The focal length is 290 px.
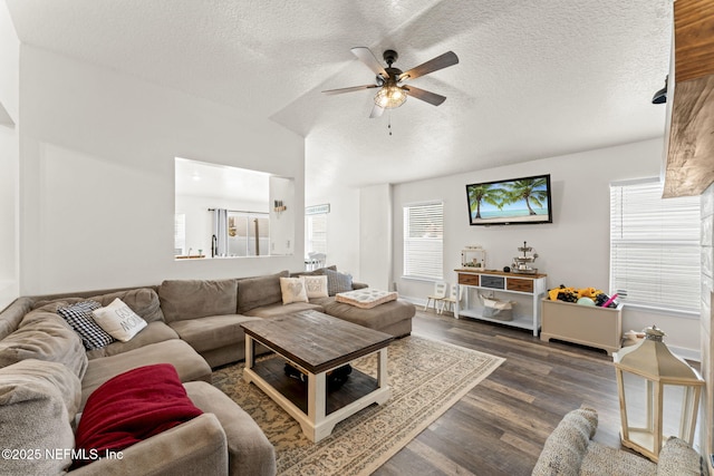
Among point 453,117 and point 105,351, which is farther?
point 453,117

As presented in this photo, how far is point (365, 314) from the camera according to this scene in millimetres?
3305

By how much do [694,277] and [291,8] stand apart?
4.73 metres

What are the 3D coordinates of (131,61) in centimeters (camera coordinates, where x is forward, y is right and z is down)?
(260, -206, -160)

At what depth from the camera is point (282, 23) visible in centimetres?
205

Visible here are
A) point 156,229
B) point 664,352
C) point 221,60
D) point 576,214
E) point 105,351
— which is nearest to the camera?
point 664,352

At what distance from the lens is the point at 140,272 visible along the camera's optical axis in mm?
2941

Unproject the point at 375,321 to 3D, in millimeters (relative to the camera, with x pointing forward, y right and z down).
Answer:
(3240, 209, 948)

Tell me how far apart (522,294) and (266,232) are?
6.84 m

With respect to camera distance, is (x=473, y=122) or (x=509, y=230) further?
(x=509, y=230)

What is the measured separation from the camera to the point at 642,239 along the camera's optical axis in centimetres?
345

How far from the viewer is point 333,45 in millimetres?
2281

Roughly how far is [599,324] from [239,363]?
3923mm

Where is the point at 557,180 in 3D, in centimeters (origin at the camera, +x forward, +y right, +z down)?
(398, 279, -81)

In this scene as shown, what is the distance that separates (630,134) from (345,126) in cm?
329

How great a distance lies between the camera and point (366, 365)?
111 inches

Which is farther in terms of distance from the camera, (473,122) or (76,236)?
(473,122)

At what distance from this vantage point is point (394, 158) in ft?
15.0

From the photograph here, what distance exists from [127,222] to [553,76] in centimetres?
418

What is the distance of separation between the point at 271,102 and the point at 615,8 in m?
3.00

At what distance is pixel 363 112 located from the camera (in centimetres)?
336

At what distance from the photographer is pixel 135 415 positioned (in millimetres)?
1120

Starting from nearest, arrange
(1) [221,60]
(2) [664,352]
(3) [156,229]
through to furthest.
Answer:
1. (2) [664,352]
2. (1) [221,60]
3. (3) [156,229]
